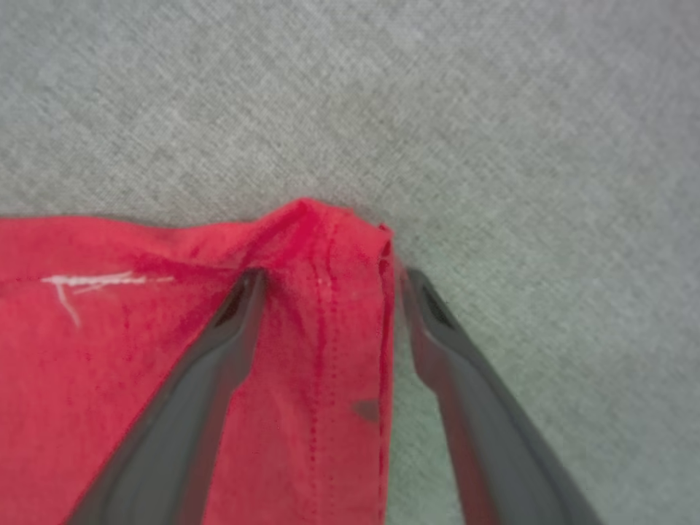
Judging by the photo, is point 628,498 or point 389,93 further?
point 628,498

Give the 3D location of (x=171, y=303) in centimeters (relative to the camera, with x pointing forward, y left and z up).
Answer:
(8.5, 4.4, -1.0)

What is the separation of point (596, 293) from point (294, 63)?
10.0 centimetres

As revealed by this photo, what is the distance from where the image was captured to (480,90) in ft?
0.293

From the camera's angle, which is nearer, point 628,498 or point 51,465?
point 51,465

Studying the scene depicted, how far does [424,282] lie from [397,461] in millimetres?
52

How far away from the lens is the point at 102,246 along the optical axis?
0.080m

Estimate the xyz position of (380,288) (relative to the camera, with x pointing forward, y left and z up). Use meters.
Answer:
(0.089, -0.007, -0.006)

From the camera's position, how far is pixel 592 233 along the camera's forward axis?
0.328ft

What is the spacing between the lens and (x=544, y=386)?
0.342 ft

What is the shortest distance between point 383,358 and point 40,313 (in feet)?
0.283

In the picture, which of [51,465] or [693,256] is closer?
[51,465]

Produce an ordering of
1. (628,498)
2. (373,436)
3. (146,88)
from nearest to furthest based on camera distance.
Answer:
1. (146,88)
2. (373,436)
3. (628,498)

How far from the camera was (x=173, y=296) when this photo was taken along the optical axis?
0.085 m

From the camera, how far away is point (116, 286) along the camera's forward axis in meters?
0.083

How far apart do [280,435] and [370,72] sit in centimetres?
9.5

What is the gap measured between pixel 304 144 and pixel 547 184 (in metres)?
0.064

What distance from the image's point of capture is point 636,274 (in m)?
0.104

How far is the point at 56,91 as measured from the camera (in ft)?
0.241

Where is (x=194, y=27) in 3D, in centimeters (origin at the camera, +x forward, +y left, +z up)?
(7.6, 3.5, 5.3)

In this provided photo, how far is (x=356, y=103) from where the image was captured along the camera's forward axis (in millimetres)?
84

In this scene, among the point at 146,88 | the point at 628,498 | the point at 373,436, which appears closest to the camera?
the point at 146,88
